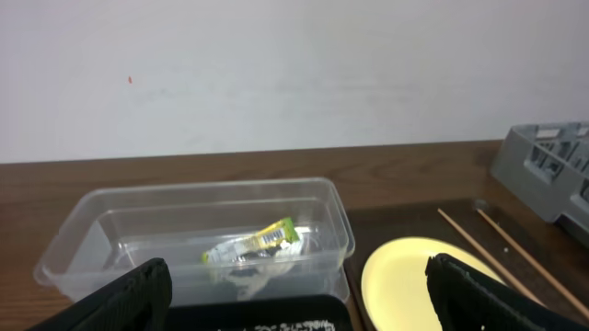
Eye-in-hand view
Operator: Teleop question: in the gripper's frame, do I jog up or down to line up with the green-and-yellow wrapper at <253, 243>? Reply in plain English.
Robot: Move down.
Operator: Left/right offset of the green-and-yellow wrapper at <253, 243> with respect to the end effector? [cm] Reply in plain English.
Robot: Roughly 5.7cm to the left.
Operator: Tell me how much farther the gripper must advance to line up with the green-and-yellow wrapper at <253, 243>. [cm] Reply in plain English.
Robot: Roughly 23.7cm ahead of the tips.
